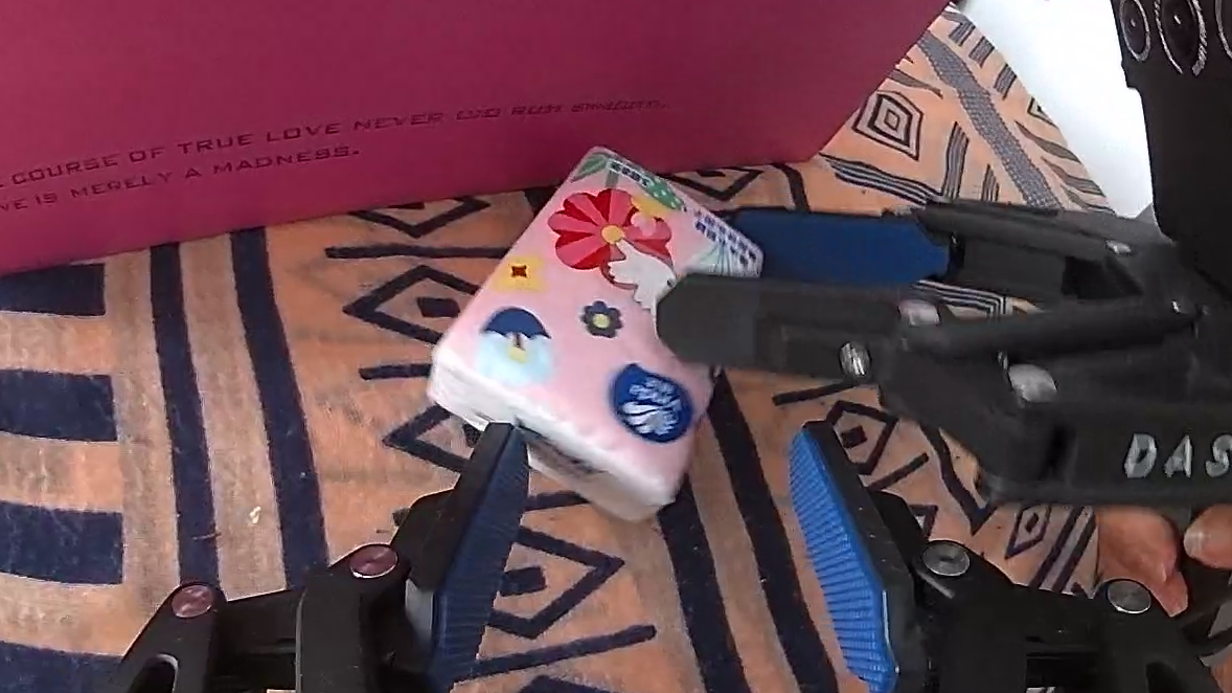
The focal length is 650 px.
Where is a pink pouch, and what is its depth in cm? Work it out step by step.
Pixel: (556, 350)
Endpoints: (503, 259), (708, 397)
Size in pixels = √((708 − 503)² + (397 − 259)²) = 247 px
Actual size ≈ 5.0 cm
Depth = focal length × actual size / size in pixels = 650 × 5.0 / 247 = 13.2 cm
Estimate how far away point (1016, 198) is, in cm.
32.1
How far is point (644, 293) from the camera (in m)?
0.137
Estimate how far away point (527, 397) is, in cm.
11.5
